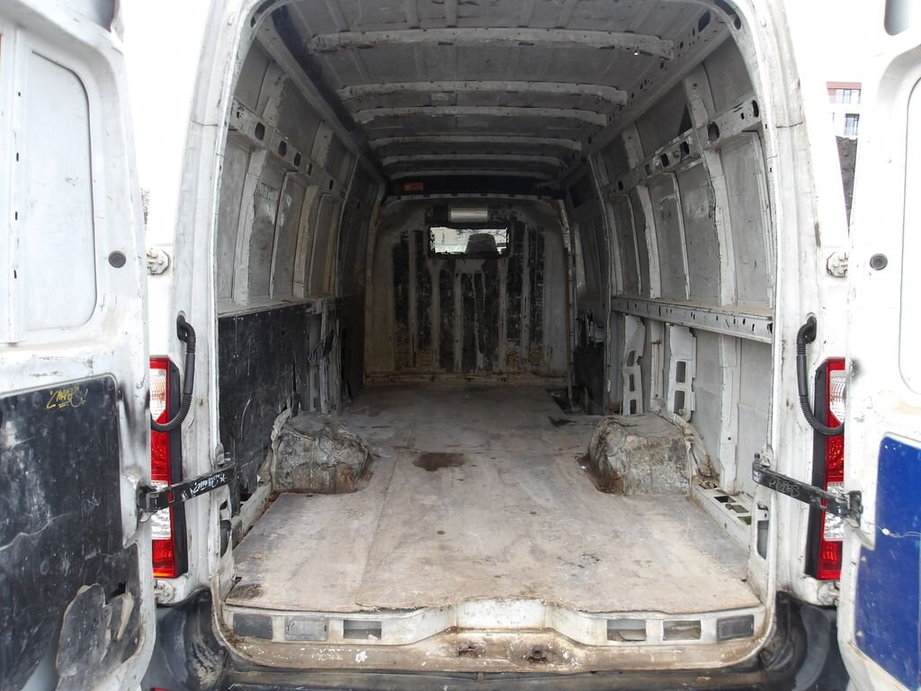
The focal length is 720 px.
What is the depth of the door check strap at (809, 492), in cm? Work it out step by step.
Endpoints: (752, 468), (862, 510)
Actual span ~ 30.9 cm
Span in pixels = sqrt((862 - 752)**2 + (510 - 468)**2) = 118 px
Depth = focal length * actual span / span in pixels = 720 * 30.9 / 118 = 188.5 cm
